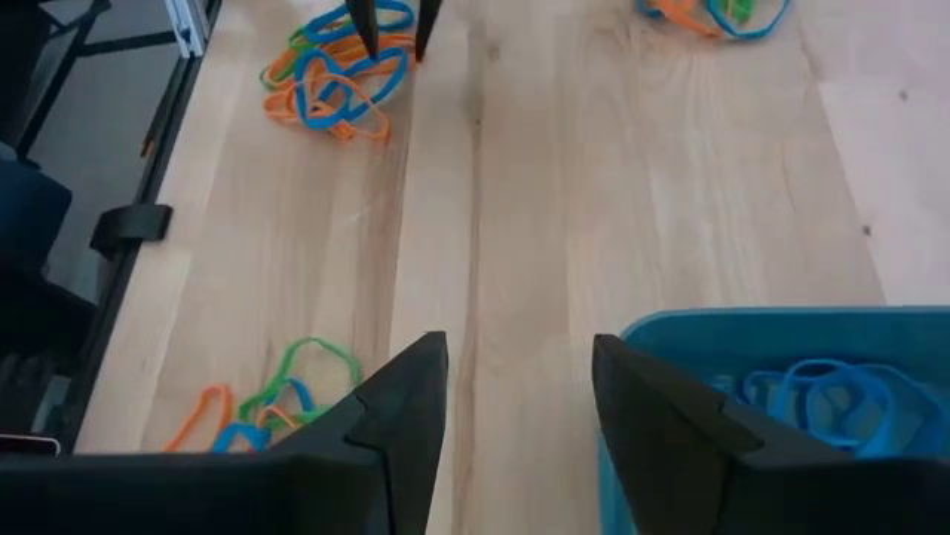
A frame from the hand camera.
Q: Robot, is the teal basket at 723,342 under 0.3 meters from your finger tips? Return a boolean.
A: True
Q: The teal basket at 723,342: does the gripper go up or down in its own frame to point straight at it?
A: Down
